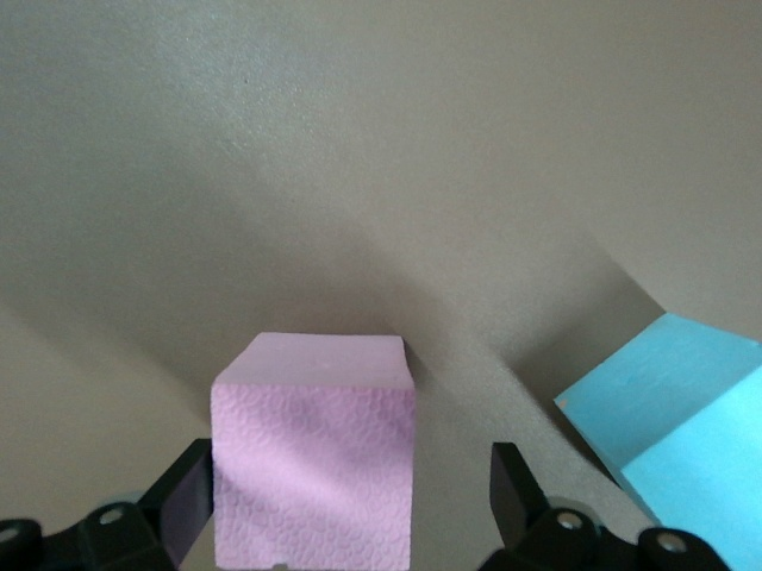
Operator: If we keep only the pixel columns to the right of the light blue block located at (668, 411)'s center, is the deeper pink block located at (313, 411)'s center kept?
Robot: No
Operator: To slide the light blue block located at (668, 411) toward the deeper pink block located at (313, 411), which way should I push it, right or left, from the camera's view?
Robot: Left
